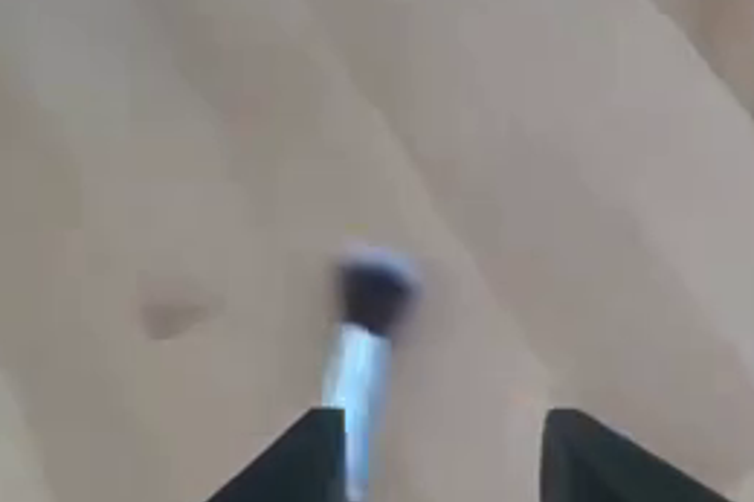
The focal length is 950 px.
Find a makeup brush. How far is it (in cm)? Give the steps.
Pixel: (378, 280)
Opposite edges: (351, 500), (380, 249)
Span in the image = √((380 - 351)² + (500 - 249)²) = 253 px
Actual span ≈ 7.6 cm
Distance from the camera = focal length · actual span / span in the image = 950 · 7.6 / 253 = 28.5 cm
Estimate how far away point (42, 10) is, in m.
0.340
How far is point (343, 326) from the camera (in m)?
0.287
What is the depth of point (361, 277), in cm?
29.1
